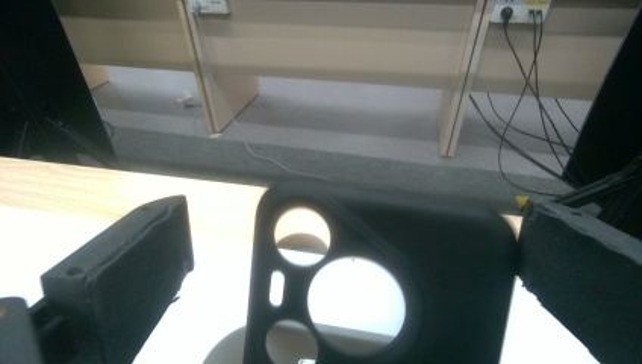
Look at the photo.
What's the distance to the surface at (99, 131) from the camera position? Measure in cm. The camera is 126.7 centimeters from the surface at (99, 131).
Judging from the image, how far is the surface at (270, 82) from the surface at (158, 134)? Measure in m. About 0.860 meters apart.
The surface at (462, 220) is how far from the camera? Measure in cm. The surface at (462, 220) sits about 8.1 centimeters away.
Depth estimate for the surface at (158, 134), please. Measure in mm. The camera is 1764 millimeters from the surface at (158, 134).
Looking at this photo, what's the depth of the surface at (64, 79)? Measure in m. About 1.146 meters from the camera.
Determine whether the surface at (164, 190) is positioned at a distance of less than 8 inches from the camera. No.
